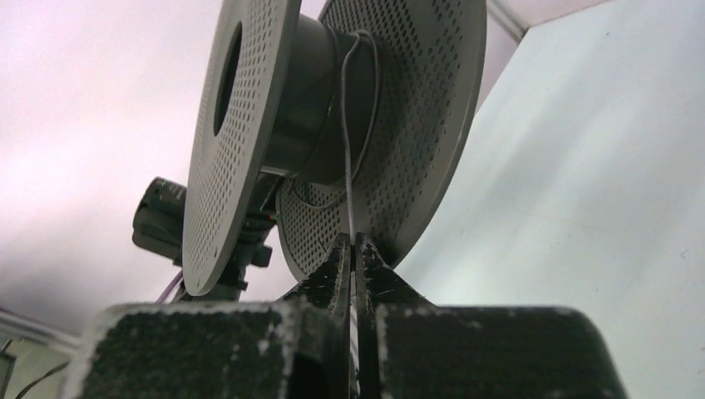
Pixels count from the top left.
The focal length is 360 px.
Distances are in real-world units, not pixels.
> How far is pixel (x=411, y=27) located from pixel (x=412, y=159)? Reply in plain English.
The vector from pixel (x=411, y=27) to pixel (x=412, y=159) has a length of 5.9 cm.
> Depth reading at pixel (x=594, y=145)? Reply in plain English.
Pixel (x=594, y=145) is at a depth of 47.2 cm.
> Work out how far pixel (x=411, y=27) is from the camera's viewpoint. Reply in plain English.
Pixel (x=411, y=27) lies at roughly 14.9 cm from the camera.
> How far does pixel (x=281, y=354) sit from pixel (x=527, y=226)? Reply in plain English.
The distance from pixel (x=527, y=226) to pixel (x=281, y=354) is 52.4 cm.
